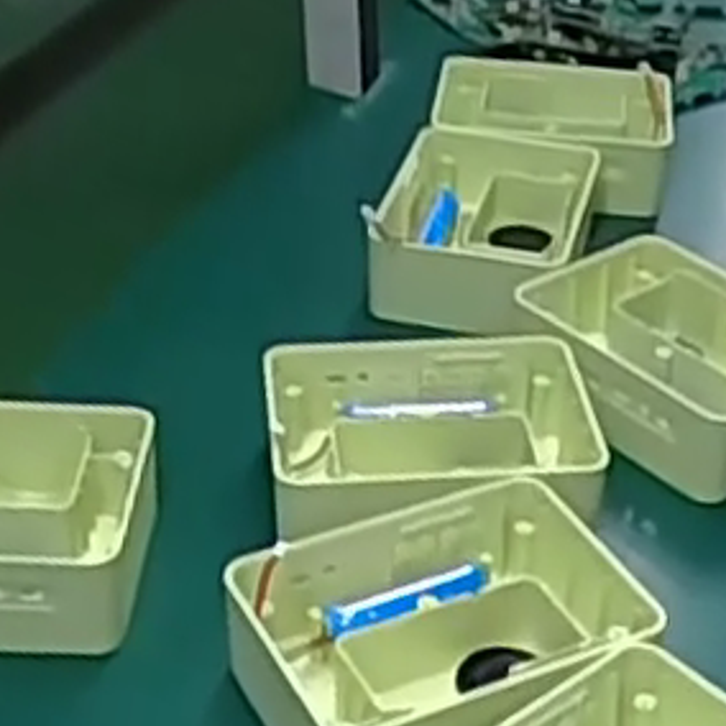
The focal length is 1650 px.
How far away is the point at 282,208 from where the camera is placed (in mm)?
1014

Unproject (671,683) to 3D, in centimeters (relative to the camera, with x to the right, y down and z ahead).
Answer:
(11.1, 11.6, 58.6)

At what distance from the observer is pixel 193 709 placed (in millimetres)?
641

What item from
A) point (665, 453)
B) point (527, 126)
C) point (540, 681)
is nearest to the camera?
point (540, 681)

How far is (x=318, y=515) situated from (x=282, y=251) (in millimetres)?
318

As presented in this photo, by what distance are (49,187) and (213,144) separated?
11.1cm

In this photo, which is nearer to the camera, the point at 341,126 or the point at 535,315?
the point at 535,315

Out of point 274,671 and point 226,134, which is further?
point 226,134

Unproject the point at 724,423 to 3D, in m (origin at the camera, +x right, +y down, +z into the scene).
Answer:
(0.160, 0.026, 0.719)

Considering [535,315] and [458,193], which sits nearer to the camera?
[535,315]

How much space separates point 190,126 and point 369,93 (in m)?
0.132

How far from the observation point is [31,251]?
3.481 ft

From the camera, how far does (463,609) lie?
0.639 metres

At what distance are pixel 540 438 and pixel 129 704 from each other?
0.243 m

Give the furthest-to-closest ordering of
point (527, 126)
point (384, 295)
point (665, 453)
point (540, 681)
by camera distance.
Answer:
point (527, 126), point (384, 295), point (665, 453), point (540, 681)

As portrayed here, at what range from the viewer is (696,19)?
1226 millimetres

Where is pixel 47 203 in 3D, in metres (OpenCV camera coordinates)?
(-0.206, -0.104, 1.091)

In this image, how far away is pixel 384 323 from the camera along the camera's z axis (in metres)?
0.869

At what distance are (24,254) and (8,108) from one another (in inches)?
6.45

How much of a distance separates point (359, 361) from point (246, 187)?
1.039 feet

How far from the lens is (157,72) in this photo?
1217mm

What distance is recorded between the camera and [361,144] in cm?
104.2

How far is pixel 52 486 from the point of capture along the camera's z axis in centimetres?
72.4
